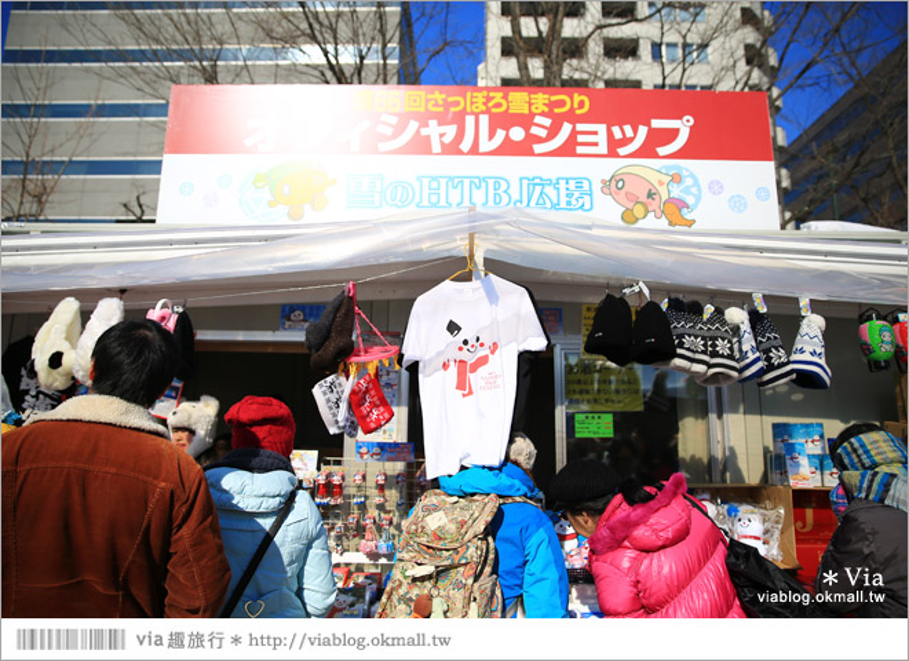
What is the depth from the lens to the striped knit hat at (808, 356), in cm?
293.2
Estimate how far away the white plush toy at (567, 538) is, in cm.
322.5
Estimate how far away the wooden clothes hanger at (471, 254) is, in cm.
291.6
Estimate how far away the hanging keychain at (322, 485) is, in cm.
383.4
